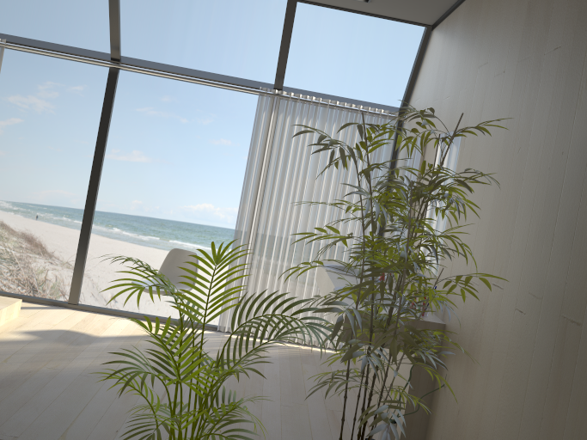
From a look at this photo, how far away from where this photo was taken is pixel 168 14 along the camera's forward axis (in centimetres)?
1637

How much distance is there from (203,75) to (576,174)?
4.39 meters

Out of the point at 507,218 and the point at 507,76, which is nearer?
the point at 507,218

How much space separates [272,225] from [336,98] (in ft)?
4.02

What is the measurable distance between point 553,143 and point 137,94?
14.4 m

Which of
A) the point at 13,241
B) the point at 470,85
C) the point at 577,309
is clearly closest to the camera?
the point at 577,309

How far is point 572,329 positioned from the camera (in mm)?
2390

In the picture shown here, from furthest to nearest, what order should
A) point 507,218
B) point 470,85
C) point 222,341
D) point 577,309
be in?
point 222,341 → point 470,85 → point 507,218 → point 577,309

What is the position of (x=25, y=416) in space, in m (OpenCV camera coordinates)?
(-1.32, 0.97, 3.89)

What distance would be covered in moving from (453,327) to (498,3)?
1.72 m

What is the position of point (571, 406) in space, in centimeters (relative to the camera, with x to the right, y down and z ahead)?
(85, 57, 232)

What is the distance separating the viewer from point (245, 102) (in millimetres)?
16661

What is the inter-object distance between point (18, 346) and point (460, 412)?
9.97 feet

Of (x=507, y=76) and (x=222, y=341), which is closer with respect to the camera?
(x=507, y=76)

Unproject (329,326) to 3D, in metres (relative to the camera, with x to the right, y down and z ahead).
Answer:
(0.14, 0.41, 2.95)

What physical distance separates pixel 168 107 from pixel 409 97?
10932 mm

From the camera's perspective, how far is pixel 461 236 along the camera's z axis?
395cm

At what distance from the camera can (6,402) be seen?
4048 mm

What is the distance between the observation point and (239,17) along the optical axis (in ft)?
54.3

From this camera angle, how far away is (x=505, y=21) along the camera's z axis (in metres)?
3.76

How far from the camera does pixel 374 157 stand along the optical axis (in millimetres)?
6411

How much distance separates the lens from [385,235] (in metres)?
6.45

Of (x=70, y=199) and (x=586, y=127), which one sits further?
(x=70, y=199)
